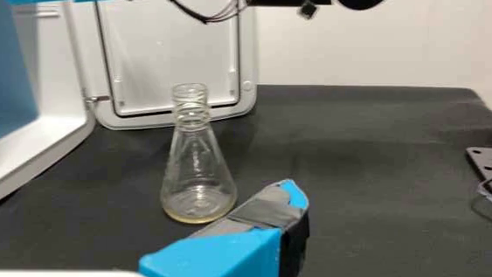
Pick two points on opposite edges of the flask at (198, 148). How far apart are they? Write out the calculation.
Actual span ≈ 13.9 cm
Opposite edges: (198, 83), (198, 223)
Span in pixels = 223 − 83 = 140 px
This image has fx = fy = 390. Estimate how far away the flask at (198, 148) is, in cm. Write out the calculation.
Depth = focal length × actual span ÷ span in pixels = 390 × 13.9 ÷ 140 = 38.7 cm
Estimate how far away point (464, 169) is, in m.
0.483
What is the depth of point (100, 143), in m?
0.594
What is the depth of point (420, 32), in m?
0.738
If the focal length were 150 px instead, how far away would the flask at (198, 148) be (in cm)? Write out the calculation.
Depth = focal length × actual span ÷ span in pixels = 150 × 13.9 ÷ 140 = 14.9 cm
